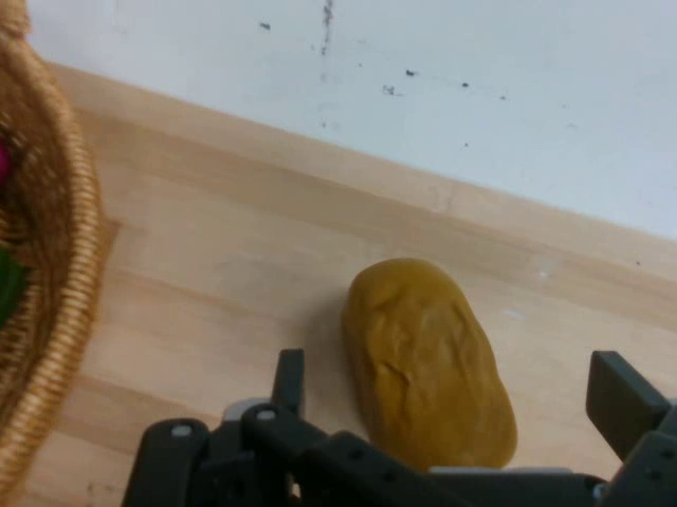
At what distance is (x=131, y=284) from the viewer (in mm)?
290

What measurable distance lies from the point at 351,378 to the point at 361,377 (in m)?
0.034

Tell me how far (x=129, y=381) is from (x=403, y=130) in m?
0.178

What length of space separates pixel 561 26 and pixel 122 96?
0.234 metres

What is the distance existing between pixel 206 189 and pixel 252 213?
0.025 meters

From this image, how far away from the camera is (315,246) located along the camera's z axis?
0.299 m

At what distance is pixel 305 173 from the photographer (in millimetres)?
311

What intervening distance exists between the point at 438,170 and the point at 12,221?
196 mm

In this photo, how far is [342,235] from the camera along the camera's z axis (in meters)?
0.302

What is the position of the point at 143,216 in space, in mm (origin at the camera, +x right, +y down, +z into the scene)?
(-91, -17, 299)

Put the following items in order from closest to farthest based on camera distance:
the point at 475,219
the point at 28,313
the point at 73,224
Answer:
the point at 73,224, the point at 28,313, the point at 475,219

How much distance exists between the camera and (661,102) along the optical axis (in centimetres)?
33.8

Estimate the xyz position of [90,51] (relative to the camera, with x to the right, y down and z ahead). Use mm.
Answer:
(-128, -104, 332)

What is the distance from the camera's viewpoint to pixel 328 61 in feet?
1.106

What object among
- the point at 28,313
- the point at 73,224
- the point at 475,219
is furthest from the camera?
the point at 475,219

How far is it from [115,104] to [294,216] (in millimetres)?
104

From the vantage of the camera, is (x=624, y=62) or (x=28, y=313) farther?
(x=624, y=62)

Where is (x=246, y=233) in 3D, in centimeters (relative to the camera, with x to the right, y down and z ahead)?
(-4.3, -0.9, 30.0)

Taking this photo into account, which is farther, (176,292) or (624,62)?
(624,62)

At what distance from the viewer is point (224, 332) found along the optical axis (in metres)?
0.285

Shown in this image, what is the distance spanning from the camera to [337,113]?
0.328m

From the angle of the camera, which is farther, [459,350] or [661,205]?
[661,205]

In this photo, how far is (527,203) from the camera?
31.0 centimetres
